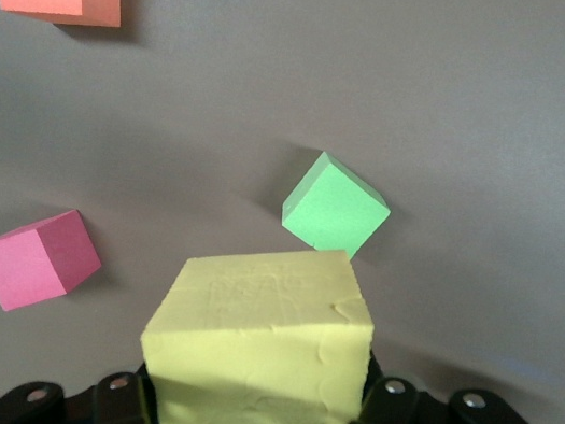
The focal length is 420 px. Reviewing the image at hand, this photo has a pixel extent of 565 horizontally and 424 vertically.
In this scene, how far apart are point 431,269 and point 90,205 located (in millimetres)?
319

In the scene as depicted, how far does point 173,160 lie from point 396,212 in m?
0.203

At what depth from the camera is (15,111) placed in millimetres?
370

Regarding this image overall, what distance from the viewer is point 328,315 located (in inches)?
4.53

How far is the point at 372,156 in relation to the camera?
0.357 m

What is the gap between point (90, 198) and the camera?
0.387 meters

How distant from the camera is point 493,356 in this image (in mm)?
401

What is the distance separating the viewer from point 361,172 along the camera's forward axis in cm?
36.2

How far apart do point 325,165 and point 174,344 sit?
22.1 centimetres

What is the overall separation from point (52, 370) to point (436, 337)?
1.289ft

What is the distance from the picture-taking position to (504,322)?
0.391 metres

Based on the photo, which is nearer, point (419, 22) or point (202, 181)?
point (419, 22)

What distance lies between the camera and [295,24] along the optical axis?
1.091 ft

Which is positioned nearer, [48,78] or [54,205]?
[48,78]

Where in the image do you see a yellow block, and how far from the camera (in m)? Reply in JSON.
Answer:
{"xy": [258, 352], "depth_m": 0.114}

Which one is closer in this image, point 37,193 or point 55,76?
point 55,76

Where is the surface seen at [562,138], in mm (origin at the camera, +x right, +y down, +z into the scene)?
(236, -62, 341)

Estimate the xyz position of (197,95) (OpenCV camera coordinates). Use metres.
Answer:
(-0.072, -0.099, 0.354)
